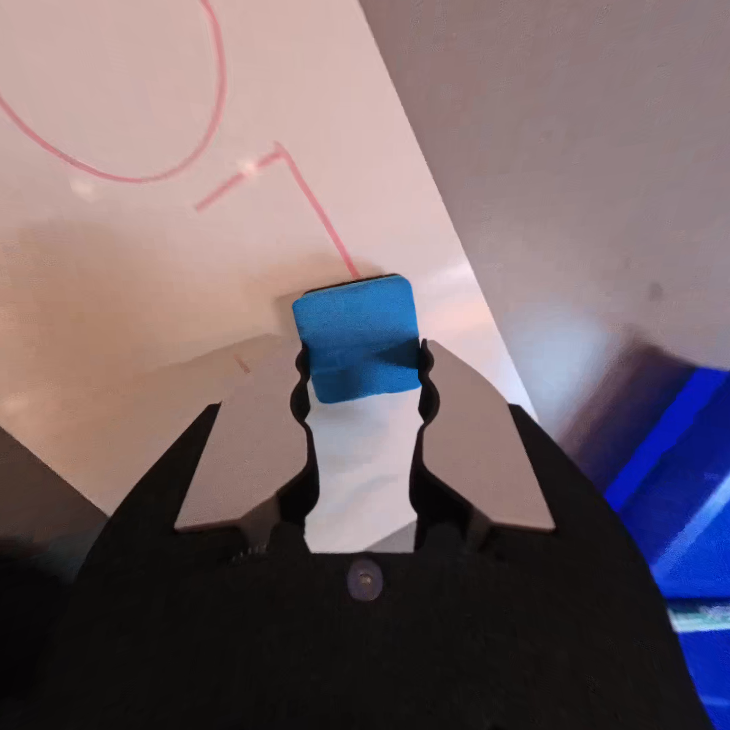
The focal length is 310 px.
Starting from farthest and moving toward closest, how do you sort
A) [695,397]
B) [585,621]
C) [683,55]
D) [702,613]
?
1. [702,613]
2. [695,397]
3. [683,55]
4. [585,621]

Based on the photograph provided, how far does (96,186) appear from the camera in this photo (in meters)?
0.123

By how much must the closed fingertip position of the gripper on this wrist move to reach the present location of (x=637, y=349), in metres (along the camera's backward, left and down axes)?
(-0.035, -0.160, -0.001)

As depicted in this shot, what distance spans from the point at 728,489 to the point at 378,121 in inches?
9.28

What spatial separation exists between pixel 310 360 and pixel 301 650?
99mm

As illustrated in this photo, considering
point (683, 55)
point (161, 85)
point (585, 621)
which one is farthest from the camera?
point (683, 55)

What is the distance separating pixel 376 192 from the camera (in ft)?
0.451

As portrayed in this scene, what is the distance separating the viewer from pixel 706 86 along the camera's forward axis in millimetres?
144

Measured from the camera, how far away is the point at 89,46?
0.111 meters

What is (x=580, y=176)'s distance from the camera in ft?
0.484

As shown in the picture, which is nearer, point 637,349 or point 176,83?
point 176,83

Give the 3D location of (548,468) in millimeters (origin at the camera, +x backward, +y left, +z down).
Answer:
(-72, -43, 24)

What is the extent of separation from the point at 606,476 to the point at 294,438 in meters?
0.223

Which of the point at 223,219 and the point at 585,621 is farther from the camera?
the point at 223,219

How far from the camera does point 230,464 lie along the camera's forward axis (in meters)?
0.073

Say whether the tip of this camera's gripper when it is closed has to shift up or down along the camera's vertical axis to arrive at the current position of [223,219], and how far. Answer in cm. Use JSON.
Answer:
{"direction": "up", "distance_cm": 5.5}

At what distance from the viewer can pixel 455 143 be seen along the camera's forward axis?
0.447 feet

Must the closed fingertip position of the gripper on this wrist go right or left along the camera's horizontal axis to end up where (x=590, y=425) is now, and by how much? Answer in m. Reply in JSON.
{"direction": "right", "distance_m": 0.140}

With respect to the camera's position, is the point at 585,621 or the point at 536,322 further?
the point at 536,322

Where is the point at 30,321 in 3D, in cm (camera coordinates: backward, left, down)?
(-13.4, 14.6, -1.9)

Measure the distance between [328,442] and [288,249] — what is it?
101 millimetres

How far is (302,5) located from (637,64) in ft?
0.483

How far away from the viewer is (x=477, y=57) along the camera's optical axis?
128mm

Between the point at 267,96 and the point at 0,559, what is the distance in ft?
0.828

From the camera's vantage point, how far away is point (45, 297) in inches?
5.19

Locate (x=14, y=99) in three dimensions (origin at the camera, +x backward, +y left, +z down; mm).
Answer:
(-112, 128, -97)

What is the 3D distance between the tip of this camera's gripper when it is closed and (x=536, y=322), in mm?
96
